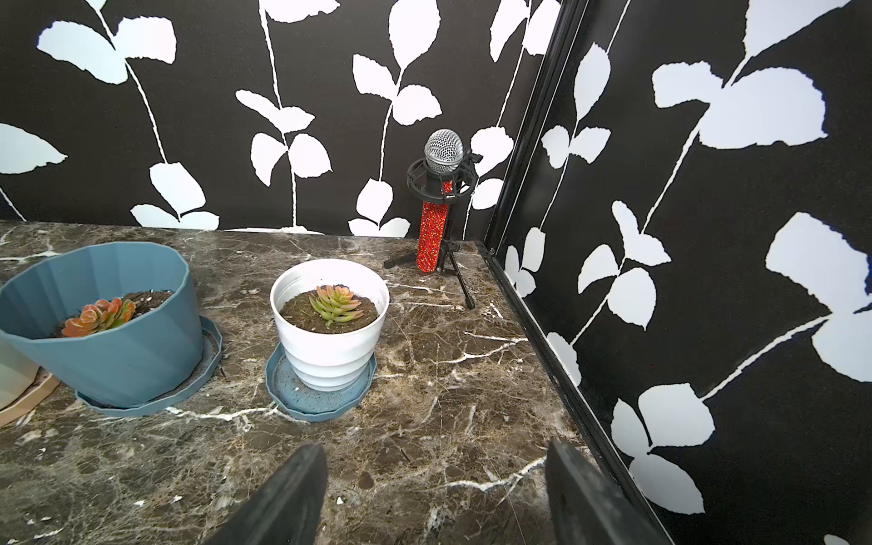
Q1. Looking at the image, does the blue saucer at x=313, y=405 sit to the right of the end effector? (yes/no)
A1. No

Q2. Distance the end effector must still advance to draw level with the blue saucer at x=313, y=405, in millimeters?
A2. It's 206 mm.

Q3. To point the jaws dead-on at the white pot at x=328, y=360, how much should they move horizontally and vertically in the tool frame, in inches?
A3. The in-plane displacement from the gripper axis to the white pot at x=328, y=360 amounts to 4.5 in to the left and 5.2 in down.

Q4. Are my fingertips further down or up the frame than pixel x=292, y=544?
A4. The fingertips are further up in the frame.

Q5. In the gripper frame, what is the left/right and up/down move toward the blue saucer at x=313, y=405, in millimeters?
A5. It's 146 mm to the left and 206 mm down in the gripper's frame.

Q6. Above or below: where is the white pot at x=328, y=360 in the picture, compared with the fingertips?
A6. In the picture, the white pot at x=328, y=360 is above the fingertips.

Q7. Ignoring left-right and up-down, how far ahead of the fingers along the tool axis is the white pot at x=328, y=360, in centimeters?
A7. The white pot at x=328, y=360 is 19.6 cm ahead.

